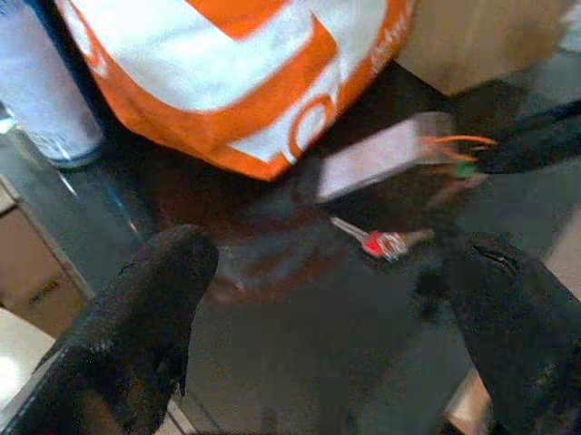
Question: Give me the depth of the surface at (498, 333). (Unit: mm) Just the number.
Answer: 76

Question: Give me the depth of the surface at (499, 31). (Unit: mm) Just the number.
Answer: 350

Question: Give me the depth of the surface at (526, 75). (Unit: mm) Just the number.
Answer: 398

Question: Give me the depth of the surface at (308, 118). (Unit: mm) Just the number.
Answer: 299

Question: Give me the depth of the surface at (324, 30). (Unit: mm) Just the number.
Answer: 257

